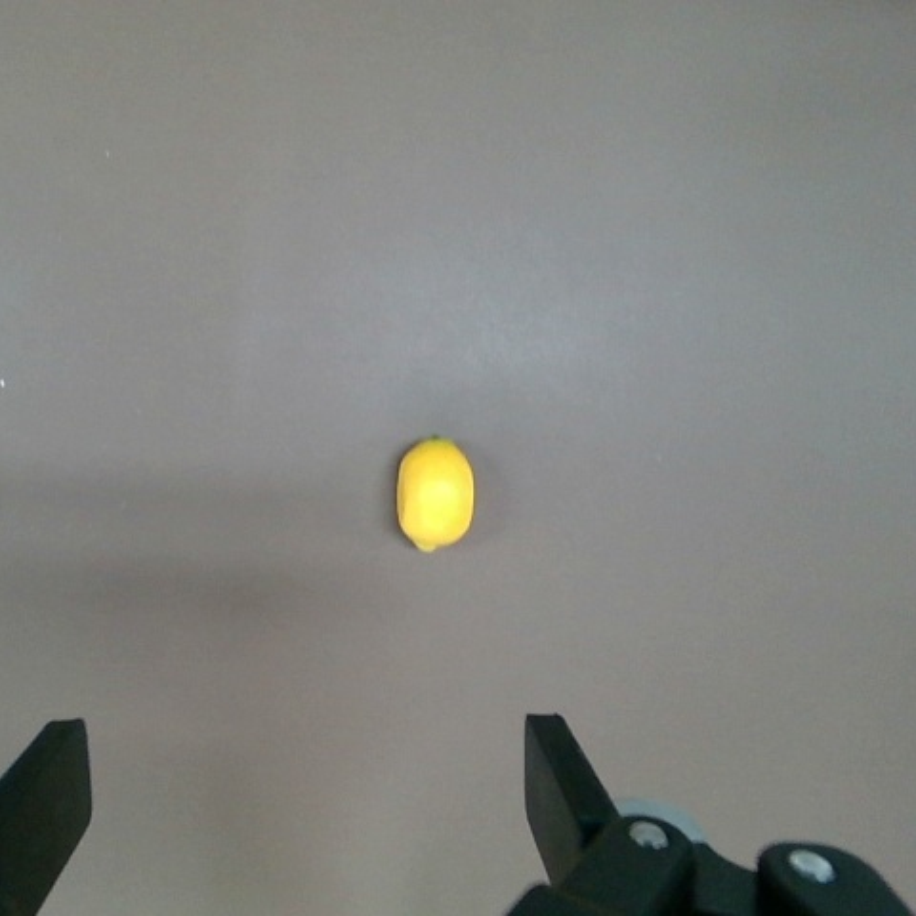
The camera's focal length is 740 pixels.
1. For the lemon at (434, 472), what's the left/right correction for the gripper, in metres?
right 0.075 metres
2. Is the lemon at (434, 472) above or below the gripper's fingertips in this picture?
above
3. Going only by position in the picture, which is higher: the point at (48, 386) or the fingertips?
the point at (48, 386)
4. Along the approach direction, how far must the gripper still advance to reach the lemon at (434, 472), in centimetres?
41.2 centimetres
